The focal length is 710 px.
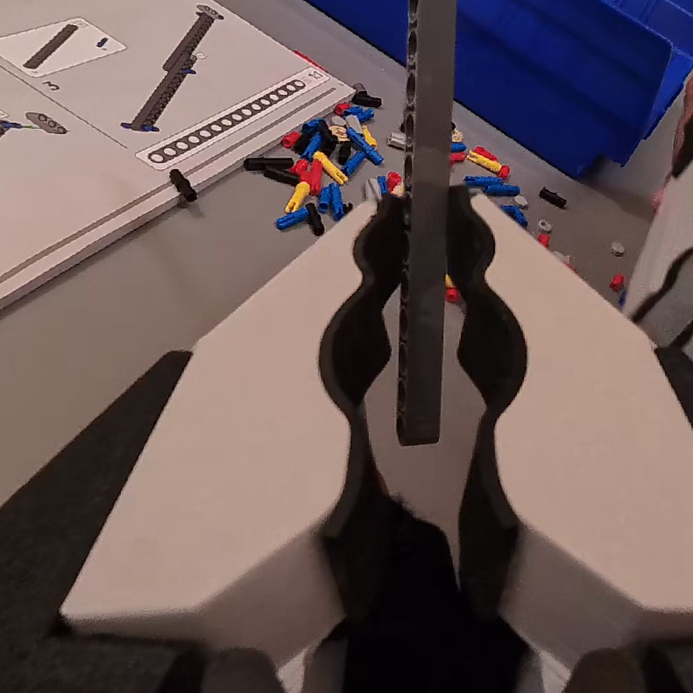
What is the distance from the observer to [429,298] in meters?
0.14

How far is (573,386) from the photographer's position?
0.09 metres

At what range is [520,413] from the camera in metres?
0.09

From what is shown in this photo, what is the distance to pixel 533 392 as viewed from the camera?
0.09 meters

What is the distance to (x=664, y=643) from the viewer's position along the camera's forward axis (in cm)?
6.2
